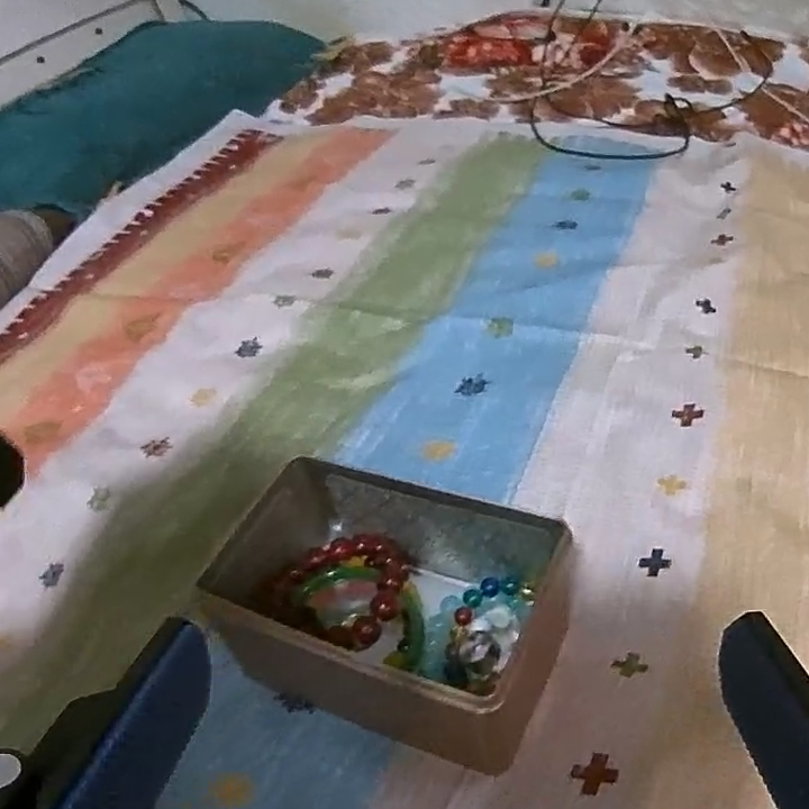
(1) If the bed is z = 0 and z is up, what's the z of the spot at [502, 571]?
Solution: Its height is 1.6 centimetres.
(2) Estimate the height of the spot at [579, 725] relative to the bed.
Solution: Its height is 0.0 centimetres.
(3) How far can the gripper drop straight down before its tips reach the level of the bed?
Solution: I'd estimate 17.1 centimetres.
